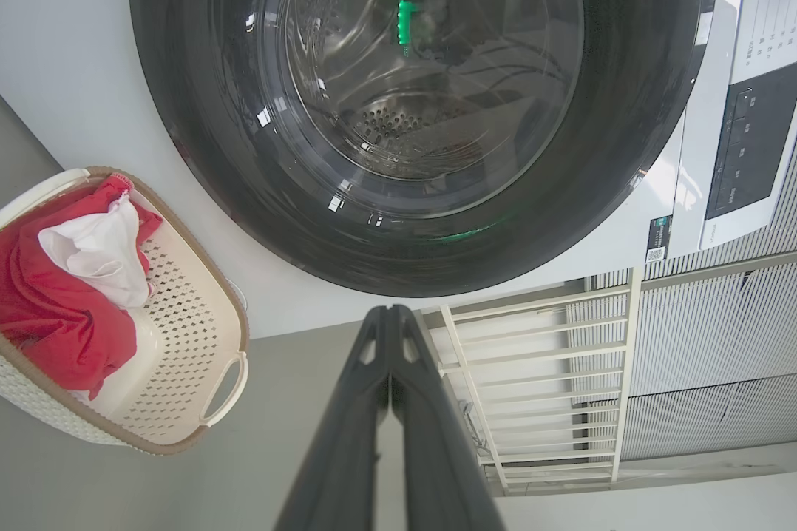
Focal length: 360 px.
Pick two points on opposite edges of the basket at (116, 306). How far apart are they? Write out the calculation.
Physical span ≈ 25.3 cm
Edge pixels: (17, 406), (189, 234)
Apparent span = √((189 - 17)² + (406 - 234)²) = 243 px
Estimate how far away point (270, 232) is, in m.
0.428
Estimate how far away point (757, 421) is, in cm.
214.2
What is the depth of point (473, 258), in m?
0.438
